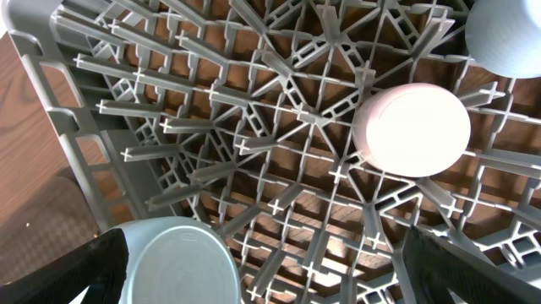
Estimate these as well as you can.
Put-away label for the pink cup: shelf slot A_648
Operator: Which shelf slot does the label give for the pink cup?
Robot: Slot A_648
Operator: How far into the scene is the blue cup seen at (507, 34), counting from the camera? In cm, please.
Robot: 15.9
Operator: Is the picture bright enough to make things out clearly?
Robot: Yes, the scene is well lit and the objects are easy to make out.
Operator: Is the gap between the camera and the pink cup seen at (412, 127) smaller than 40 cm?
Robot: yes
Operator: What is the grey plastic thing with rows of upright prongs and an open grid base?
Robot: It looks like a dish drying rack.
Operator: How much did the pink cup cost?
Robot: Can't tell from the photo.
